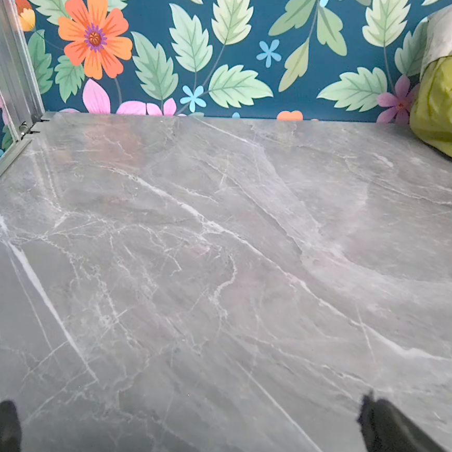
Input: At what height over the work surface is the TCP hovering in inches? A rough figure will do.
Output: around 3 inches
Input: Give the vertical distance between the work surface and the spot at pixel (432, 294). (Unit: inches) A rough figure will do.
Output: around 0 inches
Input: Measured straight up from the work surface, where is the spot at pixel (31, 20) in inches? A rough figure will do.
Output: around 4 inches
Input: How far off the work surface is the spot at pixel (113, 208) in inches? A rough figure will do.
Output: around 0 inches
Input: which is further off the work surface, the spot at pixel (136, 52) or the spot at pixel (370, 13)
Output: the spot at pixel (370, 13)
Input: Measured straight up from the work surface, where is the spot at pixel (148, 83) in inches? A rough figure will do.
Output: around 1 inch
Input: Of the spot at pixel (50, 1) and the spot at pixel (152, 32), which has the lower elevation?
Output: the spot at pixel (152, 32)
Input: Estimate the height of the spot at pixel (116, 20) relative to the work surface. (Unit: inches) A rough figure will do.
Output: around 4 inches
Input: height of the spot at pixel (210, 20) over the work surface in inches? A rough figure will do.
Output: around 4 inches
